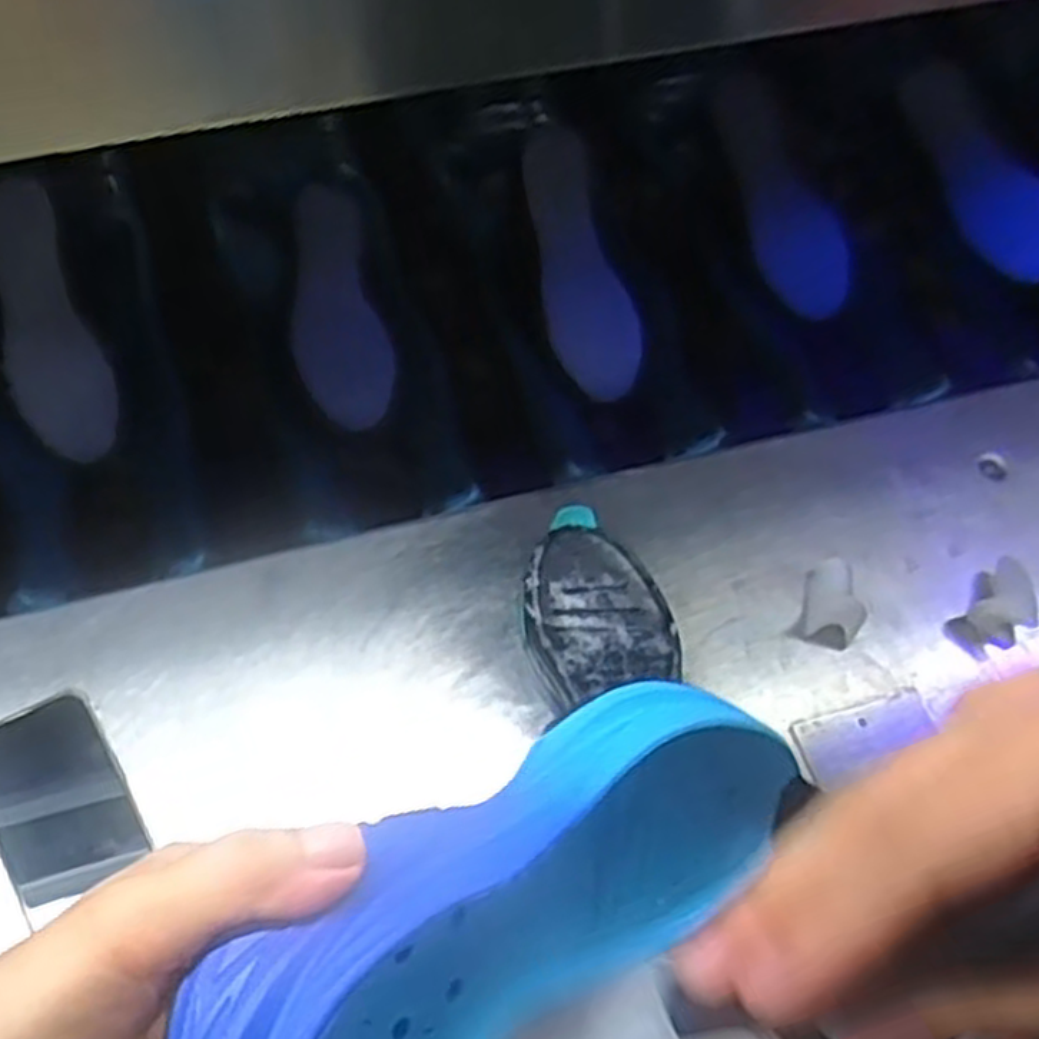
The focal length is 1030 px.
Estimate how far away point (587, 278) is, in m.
0.760
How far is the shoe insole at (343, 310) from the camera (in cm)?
72.8
